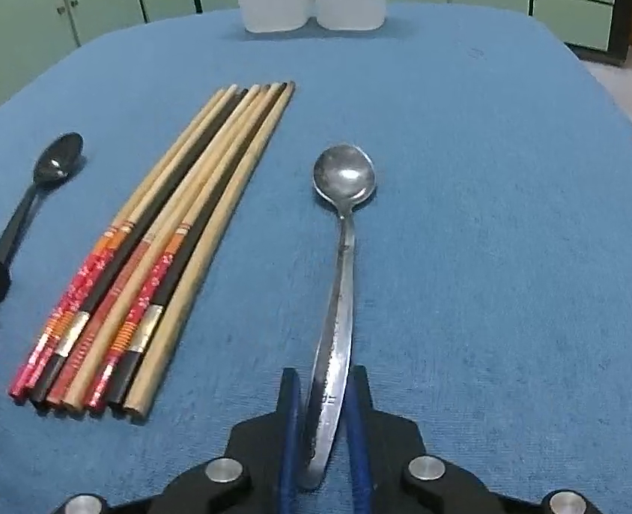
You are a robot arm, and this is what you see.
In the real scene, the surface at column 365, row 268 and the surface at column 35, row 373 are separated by 12.8 centimeters, point to point.
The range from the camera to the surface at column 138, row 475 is 11.7 centimeters.
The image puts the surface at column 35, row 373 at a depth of 13.9 centimeters.
